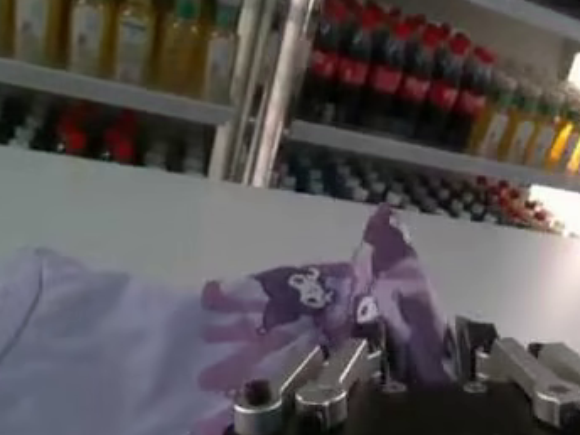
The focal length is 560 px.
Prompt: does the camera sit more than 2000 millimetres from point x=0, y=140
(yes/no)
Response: No.

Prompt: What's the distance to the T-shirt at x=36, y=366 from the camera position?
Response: I'd estimate 30.3 centimetres.

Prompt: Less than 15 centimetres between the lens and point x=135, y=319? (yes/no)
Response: No.

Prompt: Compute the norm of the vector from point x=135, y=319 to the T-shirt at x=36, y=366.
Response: Roughly 5.4 centimetres in a straight line.

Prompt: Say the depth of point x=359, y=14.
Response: Close to 110.2 centimetres.

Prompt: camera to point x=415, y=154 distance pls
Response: Its depth is about 117.0 centimetres.

